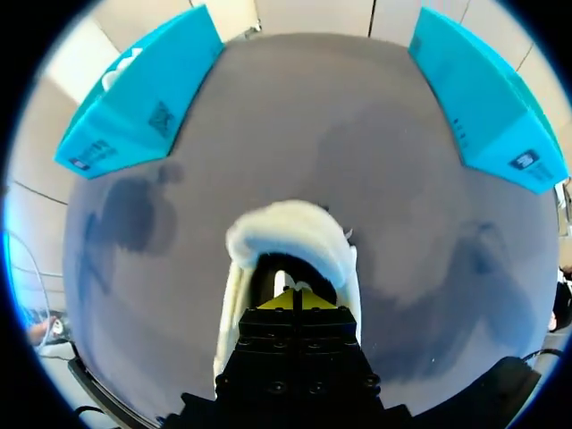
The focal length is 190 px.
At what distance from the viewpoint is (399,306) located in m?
0.154

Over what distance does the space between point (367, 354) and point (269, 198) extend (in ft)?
0.621

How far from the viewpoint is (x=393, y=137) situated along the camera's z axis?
0.188 metres

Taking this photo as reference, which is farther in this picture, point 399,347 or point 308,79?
point 308,79

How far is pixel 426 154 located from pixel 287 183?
0.174 m

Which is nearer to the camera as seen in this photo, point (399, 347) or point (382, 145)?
point (399, 347)

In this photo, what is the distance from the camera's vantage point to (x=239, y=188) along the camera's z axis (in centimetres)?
18.8

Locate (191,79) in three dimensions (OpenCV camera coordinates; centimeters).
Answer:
(-17.4, -22.8, 20.6)

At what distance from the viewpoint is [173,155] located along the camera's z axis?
0.207 meters

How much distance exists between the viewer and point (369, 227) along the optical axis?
0.562 ft

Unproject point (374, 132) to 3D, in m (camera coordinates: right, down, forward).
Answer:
(0.089, -0.102, 0.191)

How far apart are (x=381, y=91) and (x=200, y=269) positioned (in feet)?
1.063

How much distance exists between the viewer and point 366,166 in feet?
0.601

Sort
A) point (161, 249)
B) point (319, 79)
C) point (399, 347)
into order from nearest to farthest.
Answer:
point (399, 347) → point (161, 249) → point (319, 79)

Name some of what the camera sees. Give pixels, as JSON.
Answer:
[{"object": "shoe", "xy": [291, 240]}]

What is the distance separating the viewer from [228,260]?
0.174 meters

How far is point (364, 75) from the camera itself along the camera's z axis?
213 millimetres

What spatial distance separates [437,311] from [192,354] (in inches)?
11.22
